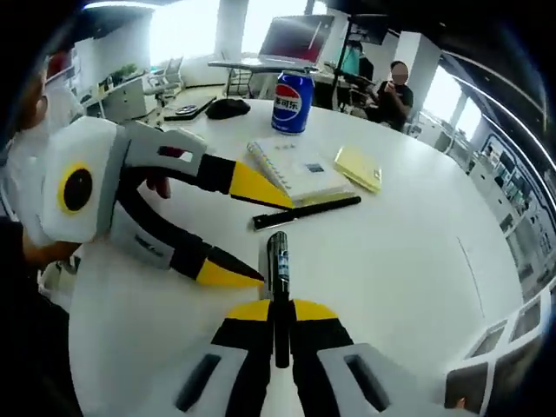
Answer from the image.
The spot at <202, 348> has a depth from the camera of 5.0cm.
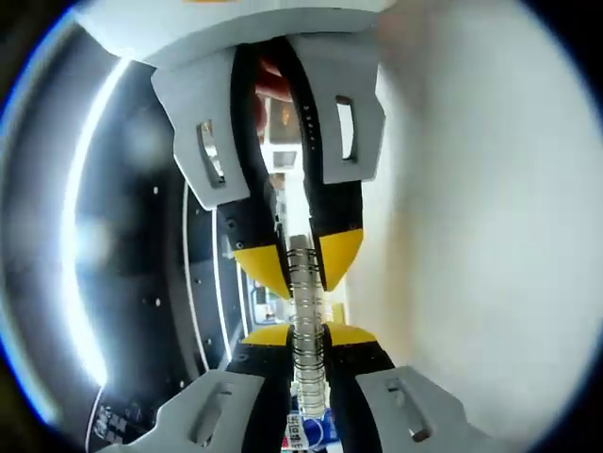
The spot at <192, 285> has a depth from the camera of 330.8cm.
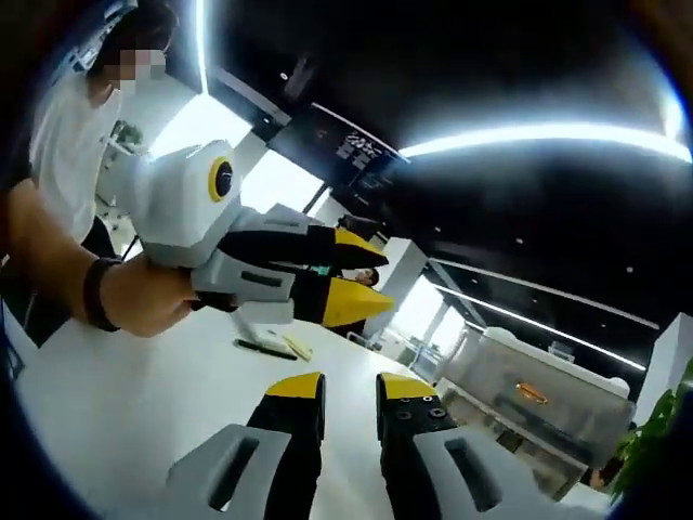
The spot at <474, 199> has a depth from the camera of 248.8cm.
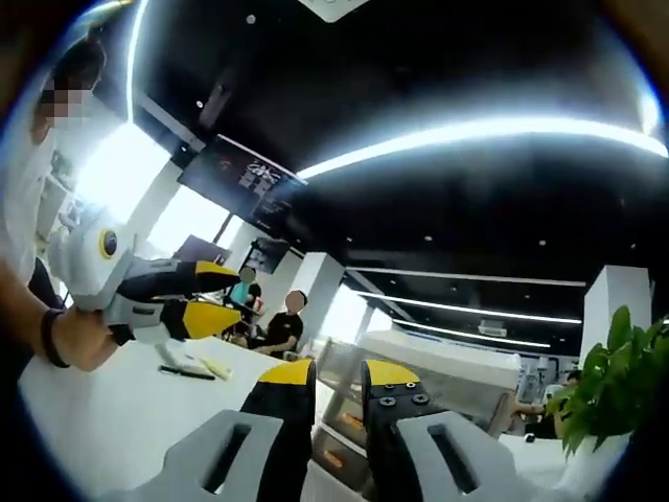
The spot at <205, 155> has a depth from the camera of 88.4cm.
